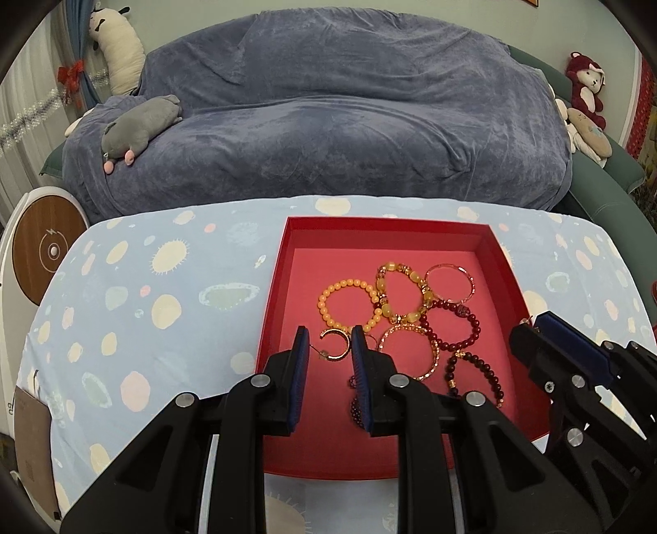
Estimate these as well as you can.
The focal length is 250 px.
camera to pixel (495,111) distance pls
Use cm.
75.1
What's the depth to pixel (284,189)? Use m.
0.764
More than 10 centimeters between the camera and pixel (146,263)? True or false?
true
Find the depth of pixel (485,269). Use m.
0.265
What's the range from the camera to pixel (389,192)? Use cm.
79.3
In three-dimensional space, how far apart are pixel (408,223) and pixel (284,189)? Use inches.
22.9
